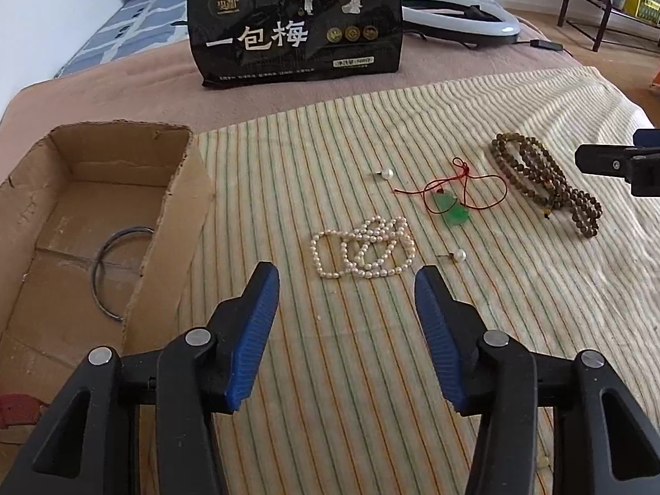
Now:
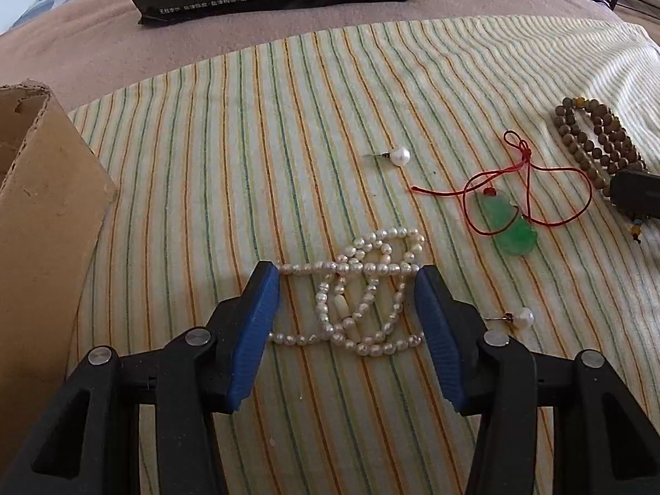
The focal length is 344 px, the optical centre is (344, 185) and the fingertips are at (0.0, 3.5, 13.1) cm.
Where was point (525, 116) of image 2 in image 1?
[469, 147]
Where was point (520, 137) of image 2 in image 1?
[463, 160]
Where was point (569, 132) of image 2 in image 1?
[500, 156]
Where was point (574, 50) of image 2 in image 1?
[520, 98]
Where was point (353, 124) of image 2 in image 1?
[360, 156]
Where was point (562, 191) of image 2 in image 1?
[489, 189]
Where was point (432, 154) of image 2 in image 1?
[406, 172]
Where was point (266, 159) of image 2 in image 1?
[310, 176]
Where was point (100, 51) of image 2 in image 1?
[173, 103]
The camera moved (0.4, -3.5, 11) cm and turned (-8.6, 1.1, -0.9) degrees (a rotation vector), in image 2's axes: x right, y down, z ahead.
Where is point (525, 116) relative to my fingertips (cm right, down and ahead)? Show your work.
Match in image 1: (469, 147)
Lens distortion: too large to triangulate
Estimated depth ≈ 17.1 cm
Right of the camera ≈ 10.2 cm
Down from the camera ≈ -3.9 cm
Offset = (right, down, depth) − fingertips = (10.2, -3.9, 17.1) − (0.0, 3.5, 13.1) = (10.2, -7.4, 4.0) cm
Between the fingers? no
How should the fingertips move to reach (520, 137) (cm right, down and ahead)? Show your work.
Match in image 1: (463, 160)
Lens distortion: too large to triangulate
Estimated depth ≈ 16.1 cm
Right of the camera ≈ 9.2 cm
Down from the camera ≈ -2.5 cm
Offset = (right, down, depth) − fingertips = (9.2, -2.5, 16.1) − (0.0, 3.5, 13.1) = (9.2, -6.0, 3.0) cm
Between the fingers? no
